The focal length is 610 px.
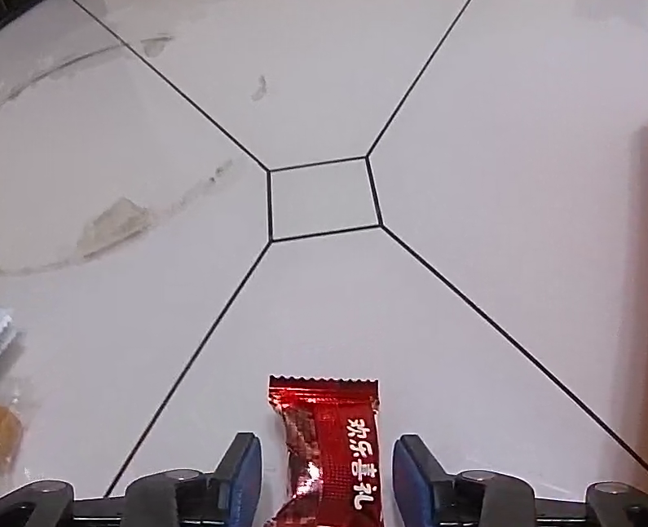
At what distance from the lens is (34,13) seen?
0.491 m

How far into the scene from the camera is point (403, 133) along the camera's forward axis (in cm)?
28.4

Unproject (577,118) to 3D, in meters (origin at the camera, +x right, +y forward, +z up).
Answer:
(0.126, 0.280, 0.073)

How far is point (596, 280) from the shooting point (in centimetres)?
21.3

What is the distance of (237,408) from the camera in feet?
0.648

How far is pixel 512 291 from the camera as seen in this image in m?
0.216

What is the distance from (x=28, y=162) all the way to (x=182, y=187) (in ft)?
0.362

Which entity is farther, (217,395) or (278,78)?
(278,78)

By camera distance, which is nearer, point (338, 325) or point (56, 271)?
point (338, 325)

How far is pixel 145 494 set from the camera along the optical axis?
8.6cm

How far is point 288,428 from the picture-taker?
0.157 meters

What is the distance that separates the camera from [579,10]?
361mm

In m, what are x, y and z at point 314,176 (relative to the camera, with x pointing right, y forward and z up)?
(-0.004, 0.270, 0.039)

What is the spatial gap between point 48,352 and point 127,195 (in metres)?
0.089

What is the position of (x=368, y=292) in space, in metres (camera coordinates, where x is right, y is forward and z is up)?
(0.016, 0.223, -0.011)

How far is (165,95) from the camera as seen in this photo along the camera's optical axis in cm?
33.7

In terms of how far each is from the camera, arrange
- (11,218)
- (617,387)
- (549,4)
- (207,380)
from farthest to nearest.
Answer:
(549,4)
(11,218)
(207,380)
(617,387)

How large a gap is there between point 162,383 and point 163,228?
3.16 inches

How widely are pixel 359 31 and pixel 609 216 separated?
0.201 meters

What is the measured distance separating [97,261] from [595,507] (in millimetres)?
226

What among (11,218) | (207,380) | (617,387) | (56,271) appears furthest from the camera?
(11,218)

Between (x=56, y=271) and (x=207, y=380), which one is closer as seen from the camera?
(x=207, y=380)

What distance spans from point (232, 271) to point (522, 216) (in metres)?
0.119
